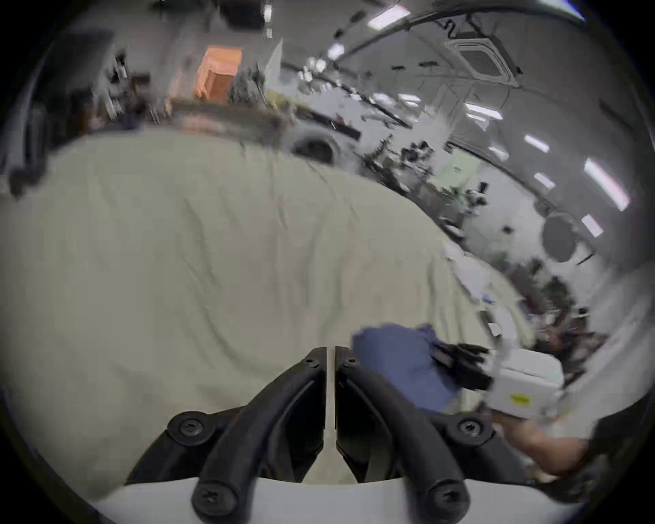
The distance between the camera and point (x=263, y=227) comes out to 321 millimeters.
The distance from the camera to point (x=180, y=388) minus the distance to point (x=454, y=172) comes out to -4074 millimeters.
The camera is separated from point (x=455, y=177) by 4151 millimeters.
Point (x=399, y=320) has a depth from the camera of 312 millimeters.
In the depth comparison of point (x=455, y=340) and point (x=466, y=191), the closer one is point (x=455, y=340).
